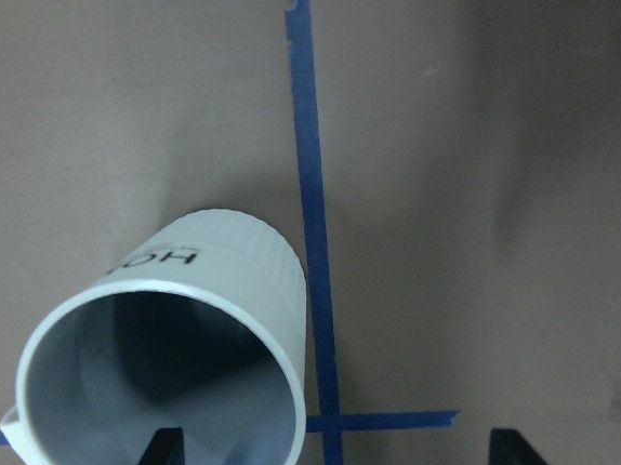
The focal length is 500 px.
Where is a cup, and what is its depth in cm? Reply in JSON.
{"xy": [186, 337], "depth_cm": 24.2}
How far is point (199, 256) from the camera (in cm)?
15.6
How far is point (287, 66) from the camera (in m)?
0.20
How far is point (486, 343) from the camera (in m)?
0.24
